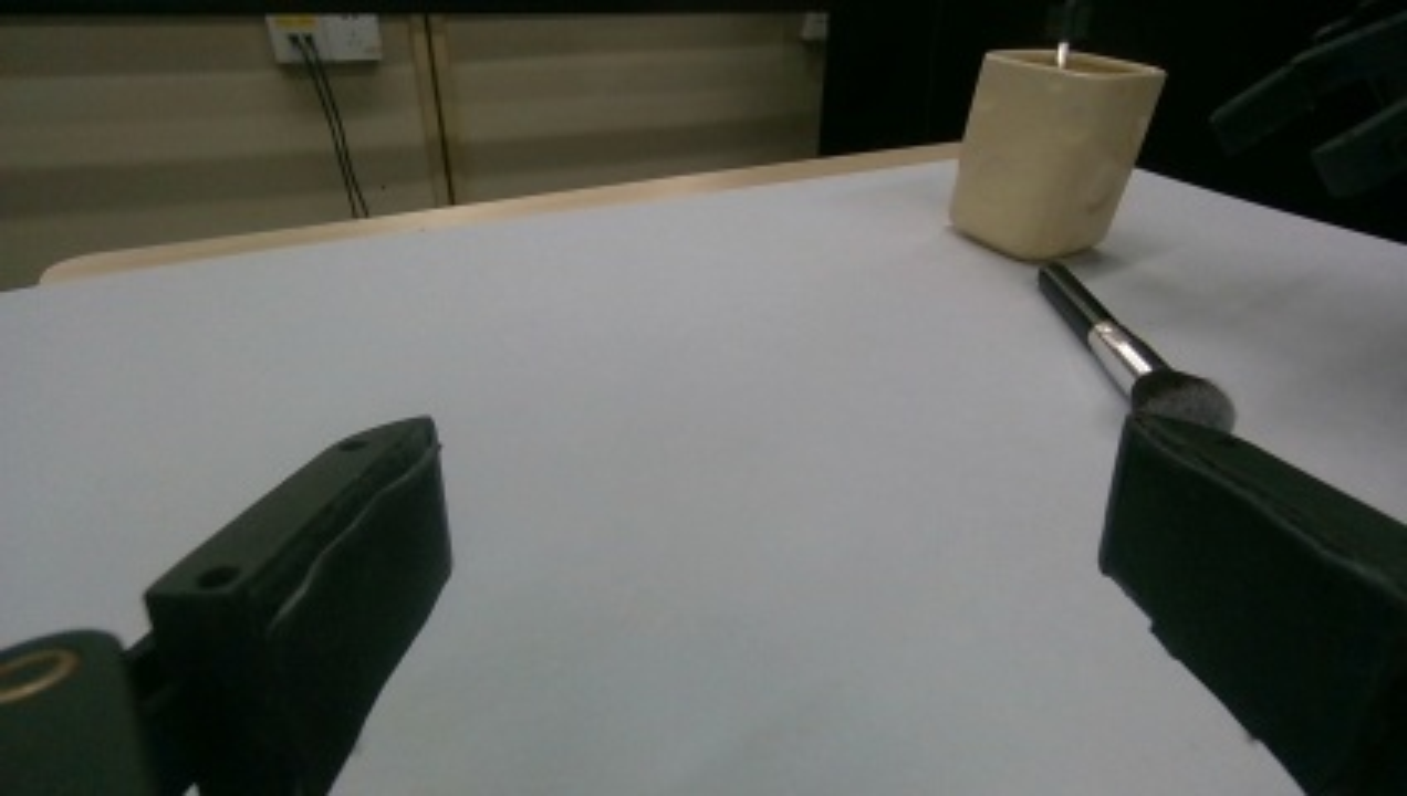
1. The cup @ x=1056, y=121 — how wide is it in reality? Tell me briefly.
Something like 9.9 cm.
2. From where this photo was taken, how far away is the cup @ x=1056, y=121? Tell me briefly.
39.5 cm, roughly.
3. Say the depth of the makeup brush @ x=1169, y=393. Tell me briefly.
Close to 28.1 cm.
